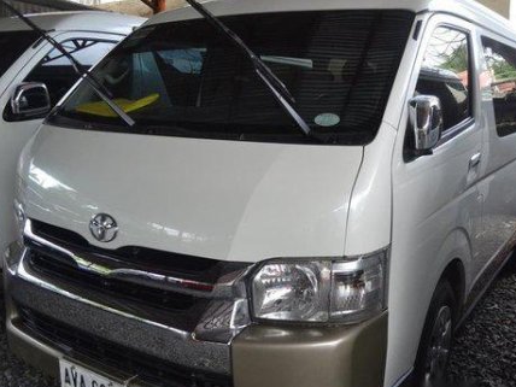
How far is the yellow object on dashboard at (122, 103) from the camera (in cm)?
270.7
